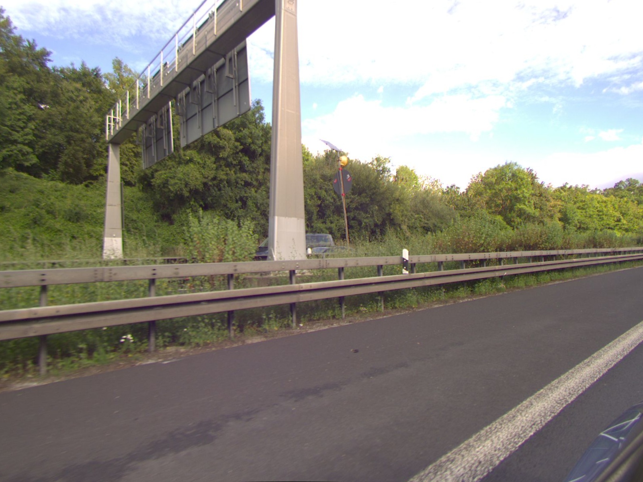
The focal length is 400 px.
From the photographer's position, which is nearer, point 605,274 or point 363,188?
point 605,274

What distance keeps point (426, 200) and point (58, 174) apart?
41.1 m

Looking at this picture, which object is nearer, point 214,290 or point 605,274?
point 214,290

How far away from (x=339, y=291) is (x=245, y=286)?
1.83 metres

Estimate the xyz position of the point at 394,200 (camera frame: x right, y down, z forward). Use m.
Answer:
(7.04, -3.81, 39.27)

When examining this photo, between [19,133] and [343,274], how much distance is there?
33.5 metres

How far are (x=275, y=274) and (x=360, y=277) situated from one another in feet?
5.81

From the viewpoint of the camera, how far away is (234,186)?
28851mm

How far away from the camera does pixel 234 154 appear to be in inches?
1117

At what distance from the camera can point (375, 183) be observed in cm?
3711

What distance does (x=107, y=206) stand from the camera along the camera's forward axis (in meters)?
20.9

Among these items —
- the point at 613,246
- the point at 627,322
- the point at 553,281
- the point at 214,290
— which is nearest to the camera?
the point at 214,290

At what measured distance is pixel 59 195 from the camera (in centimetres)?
2774

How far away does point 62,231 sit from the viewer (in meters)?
21.9

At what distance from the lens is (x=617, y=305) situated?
9505 millimetres

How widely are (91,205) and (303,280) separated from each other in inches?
999

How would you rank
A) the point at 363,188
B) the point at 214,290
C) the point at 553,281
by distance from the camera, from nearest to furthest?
the point at 214,290 < the point at 553,281 < the point at 363,188

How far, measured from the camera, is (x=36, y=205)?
2330 cm

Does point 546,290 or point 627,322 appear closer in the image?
point 627,322

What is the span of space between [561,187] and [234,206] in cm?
7014

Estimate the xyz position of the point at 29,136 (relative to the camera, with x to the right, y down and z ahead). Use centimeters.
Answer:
(-2362, -813, 3057)

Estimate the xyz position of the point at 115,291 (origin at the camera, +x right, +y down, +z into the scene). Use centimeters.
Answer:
(-363, 85, 681)

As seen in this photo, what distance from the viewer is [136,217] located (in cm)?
2739
